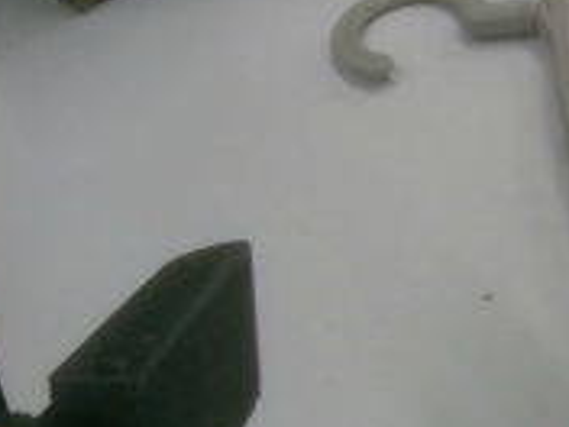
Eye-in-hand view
how far point column 172, row 105 from point column 522, row 76
Use inches.
Answer: They're about 5.5 inches apart.
Compute the depth of point column 538, row 98 in camera coordinates. Use inches.
Answer: Maybe 9.6 inches.
How far apart are point column 412, row 286 and point column 302, row 63 in real space, point to point in inches?
Answer: ~4.8 inches
between point column 169, row 276 and point column 412, row 286 which is further from camera
Answer: Looks like point column 412, row 286.
Let me know the depth of point column 302, row 63. Use inches.
Answer: That's 11.6 inches.
